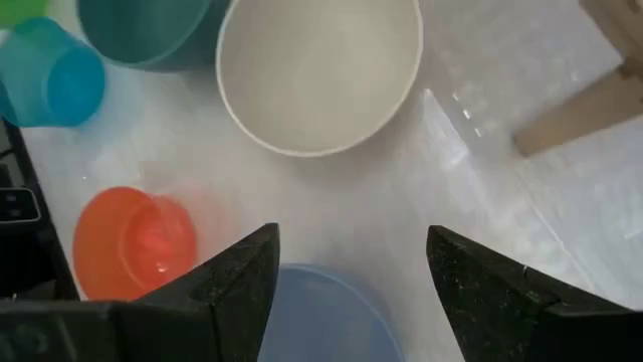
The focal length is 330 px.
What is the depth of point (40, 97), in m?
0.37
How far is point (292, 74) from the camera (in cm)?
28.3
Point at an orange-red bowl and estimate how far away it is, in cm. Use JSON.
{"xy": [135, 241], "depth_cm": 34.2}
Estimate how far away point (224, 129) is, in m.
0.33
